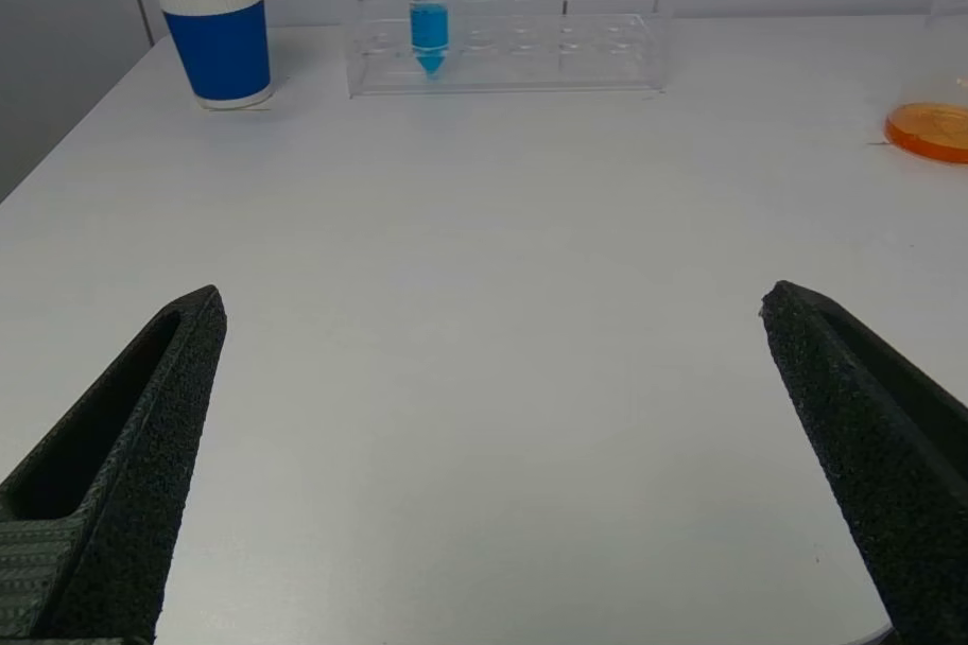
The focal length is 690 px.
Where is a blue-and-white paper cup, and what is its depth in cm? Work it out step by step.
Pixel: (212, 2)
Opposite edges: (172, 36), (266, 28)
Size in the image = √((266 − 172)² + (36 − 28)²) = 94 px
Real size ≈ 6.5 cm
Distance = focal length × real size ÷ size in the image = 690 × 6.5 ÷ 94 = 47.7 cm
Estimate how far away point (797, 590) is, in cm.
21.6
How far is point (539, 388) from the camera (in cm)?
28.7
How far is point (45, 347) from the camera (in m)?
0.315
